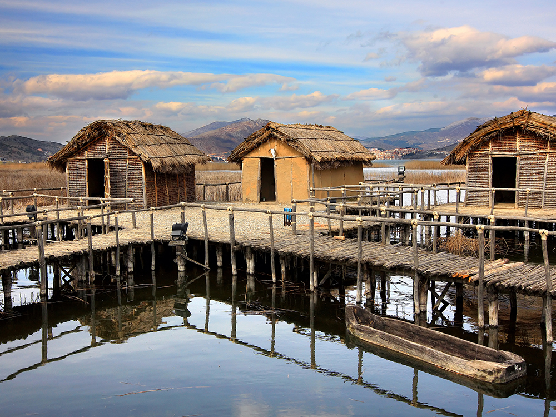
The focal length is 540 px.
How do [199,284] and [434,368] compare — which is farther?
[199,284]

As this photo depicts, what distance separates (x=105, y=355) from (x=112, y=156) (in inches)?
546

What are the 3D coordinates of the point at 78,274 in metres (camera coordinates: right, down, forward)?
(-5.72, 1.88, 15.31)

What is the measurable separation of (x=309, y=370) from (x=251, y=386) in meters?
1.22

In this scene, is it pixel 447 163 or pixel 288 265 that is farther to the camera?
pixel 447 163

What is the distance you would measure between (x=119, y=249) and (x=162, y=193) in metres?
7.70

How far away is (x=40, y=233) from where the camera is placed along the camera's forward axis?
12806mm

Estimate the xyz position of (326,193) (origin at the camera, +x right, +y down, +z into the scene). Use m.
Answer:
(2.15, -0.69, 24.18)

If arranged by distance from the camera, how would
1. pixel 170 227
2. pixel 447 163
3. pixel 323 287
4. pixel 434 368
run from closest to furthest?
pixel 434 368, pixel 323 287, pixel 170 227, pixel 447 163

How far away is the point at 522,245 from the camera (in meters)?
20.2

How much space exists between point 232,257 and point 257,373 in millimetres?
6542

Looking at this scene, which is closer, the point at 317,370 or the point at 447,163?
the point at 317,370

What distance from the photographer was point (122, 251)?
16.8m

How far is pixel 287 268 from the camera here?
1603 cm

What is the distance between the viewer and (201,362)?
9.94 metres

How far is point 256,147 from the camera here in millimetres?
25446

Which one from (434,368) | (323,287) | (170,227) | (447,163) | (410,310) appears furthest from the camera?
(447,163)

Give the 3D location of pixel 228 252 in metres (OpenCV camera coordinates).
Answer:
(-1.69, 1.51, 18.39)

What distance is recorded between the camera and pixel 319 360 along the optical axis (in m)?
10.0

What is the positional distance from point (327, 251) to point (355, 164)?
1424 centimetres

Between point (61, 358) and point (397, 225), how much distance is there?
14.5 metres

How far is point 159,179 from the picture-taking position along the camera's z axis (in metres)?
23.2

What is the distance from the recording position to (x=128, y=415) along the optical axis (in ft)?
25.6
